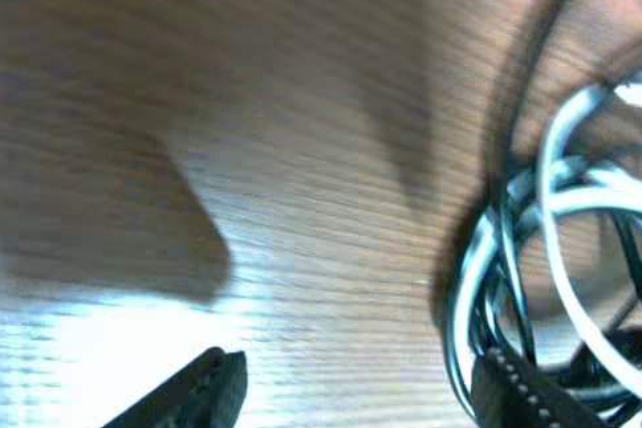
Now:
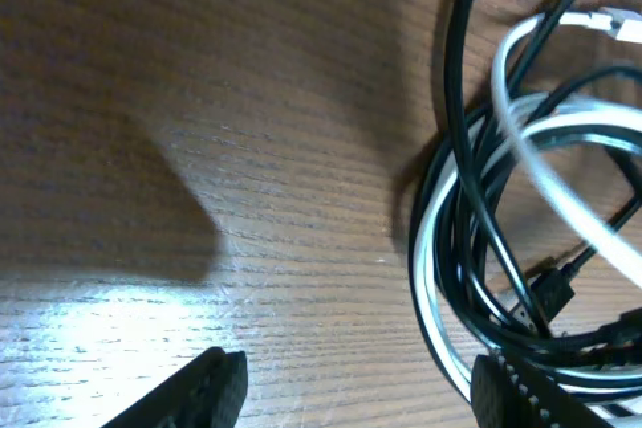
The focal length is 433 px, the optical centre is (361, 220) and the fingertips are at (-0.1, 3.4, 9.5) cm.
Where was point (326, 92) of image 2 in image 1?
[369, 132]
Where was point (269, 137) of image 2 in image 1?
[306, 168]
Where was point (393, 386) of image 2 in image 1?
[419, 405]
